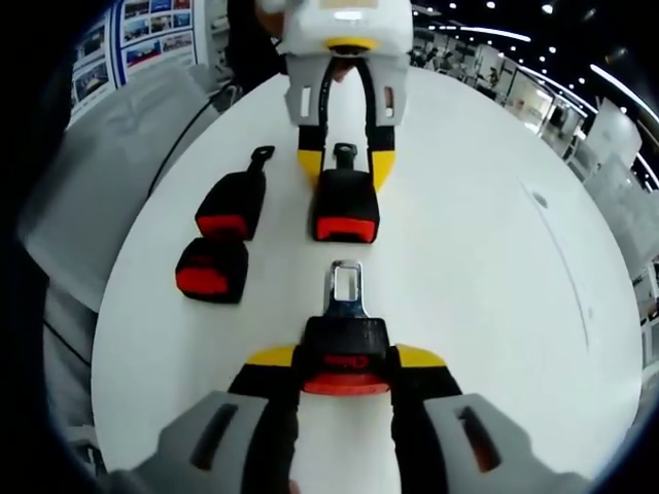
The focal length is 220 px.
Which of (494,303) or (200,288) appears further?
(494,303)

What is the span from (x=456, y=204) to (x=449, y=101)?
555 millimetres

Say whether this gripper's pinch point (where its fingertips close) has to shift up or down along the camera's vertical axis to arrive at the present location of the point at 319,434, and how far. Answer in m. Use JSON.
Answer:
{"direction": "down", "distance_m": 0.052}

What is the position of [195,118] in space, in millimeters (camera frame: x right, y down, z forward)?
(-278, -261, 300)

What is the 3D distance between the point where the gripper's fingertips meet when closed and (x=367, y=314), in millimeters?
32

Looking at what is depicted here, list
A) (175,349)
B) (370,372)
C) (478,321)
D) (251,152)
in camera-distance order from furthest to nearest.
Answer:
(251,152) → (478,321) → (175,349) → (370,372)

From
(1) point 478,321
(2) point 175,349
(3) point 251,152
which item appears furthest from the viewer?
(3) point 251,152

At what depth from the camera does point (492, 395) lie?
107 millimetres

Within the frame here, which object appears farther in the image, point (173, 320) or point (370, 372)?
point (173, 320)

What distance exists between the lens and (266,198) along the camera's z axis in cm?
20.5

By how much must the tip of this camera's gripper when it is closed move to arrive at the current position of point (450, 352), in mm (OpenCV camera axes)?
(78, 12, 5)

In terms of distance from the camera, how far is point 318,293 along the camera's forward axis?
0.504 ft

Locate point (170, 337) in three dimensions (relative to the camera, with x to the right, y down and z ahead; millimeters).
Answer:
(-131, 67, 124)

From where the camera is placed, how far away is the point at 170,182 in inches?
8.88

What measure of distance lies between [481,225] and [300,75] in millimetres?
227

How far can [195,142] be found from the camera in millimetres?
288

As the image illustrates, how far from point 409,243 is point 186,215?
226mm

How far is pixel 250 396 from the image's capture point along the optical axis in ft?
0.199

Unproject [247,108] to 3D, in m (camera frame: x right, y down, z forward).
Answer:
(-0.192, -0.308, 0.366)

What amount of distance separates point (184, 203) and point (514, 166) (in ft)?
1.799

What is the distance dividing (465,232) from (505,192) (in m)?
0.142

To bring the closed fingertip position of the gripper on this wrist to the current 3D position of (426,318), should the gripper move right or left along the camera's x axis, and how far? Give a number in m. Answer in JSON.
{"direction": "right", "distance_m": 0.062}

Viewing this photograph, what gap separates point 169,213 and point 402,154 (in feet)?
0.983

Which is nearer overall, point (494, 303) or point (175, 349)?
point (175, 349)

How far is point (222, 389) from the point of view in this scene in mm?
110

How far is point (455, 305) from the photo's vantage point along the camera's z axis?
0.151 meters

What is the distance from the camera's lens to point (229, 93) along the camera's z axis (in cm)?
132.3
